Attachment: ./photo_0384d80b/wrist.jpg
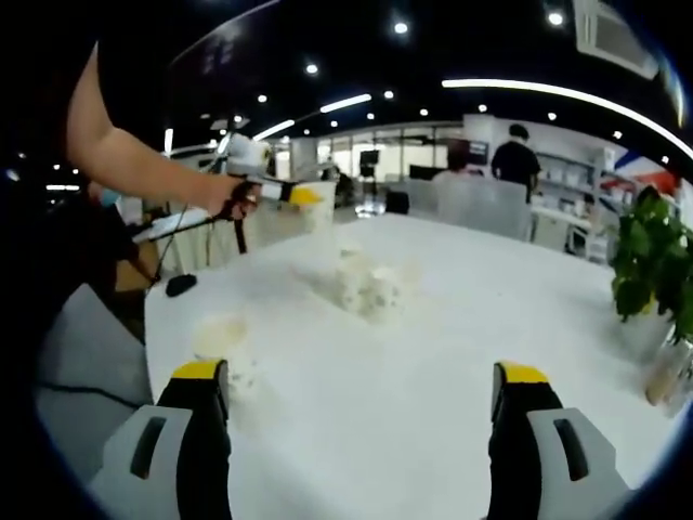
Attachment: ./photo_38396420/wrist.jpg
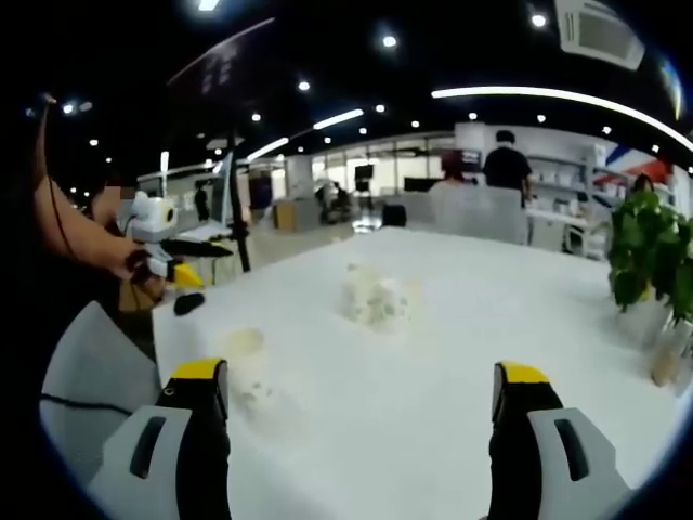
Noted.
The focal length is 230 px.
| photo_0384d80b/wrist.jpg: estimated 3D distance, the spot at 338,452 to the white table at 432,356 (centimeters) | 18.5 |
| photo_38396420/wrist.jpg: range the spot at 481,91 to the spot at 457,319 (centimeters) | 366.2 |
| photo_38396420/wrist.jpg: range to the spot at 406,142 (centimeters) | 517.9 |
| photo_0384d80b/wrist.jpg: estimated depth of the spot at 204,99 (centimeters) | 263.1 |
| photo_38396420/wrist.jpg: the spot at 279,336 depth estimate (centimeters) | 38.2 |
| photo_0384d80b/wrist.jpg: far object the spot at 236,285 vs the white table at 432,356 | spot at 236,285 |
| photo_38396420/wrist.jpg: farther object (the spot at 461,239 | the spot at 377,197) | spot at 377,197 |
